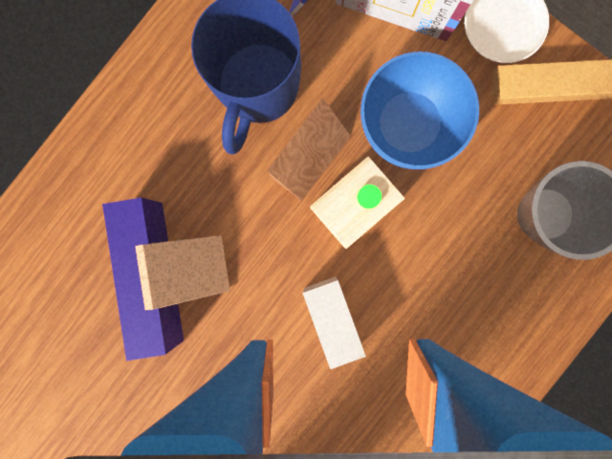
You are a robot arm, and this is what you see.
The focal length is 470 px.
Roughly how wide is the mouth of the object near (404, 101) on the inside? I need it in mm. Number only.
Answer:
92
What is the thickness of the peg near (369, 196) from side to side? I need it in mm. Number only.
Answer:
20
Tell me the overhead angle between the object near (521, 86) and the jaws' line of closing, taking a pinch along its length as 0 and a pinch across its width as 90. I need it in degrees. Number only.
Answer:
3
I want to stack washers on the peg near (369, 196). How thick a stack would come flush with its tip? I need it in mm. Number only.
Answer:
8
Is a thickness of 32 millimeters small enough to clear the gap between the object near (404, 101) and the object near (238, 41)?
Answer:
Yes
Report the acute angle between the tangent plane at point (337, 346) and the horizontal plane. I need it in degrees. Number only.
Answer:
0
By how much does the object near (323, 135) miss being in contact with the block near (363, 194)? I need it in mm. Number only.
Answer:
10
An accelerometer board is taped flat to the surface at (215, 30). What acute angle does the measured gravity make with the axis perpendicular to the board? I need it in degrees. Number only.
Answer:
89
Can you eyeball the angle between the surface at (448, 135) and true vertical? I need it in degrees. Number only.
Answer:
37
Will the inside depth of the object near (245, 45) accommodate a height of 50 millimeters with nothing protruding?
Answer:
Yes
